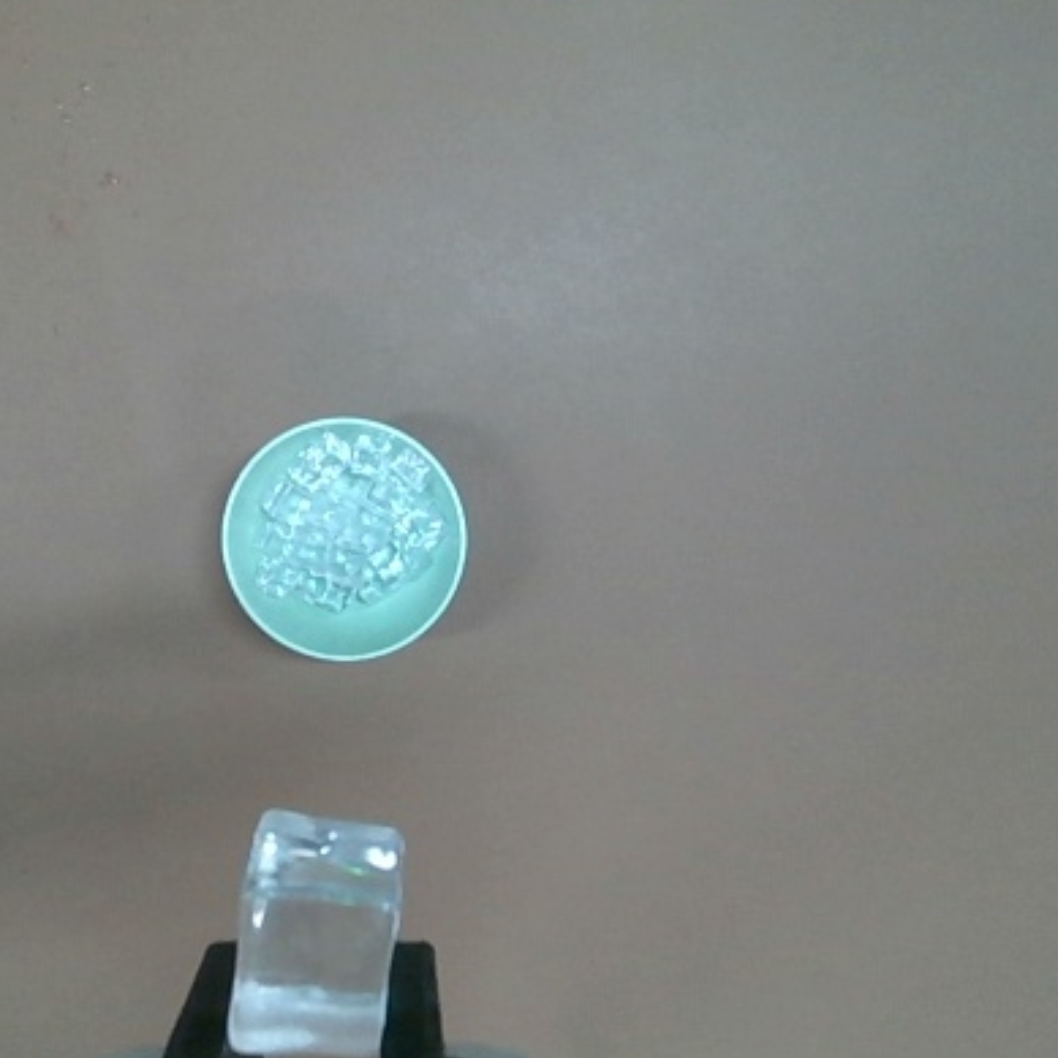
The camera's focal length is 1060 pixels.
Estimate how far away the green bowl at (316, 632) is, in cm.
58.4
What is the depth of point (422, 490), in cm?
59.3
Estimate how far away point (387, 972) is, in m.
0.145
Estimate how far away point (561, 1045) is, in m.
0.693
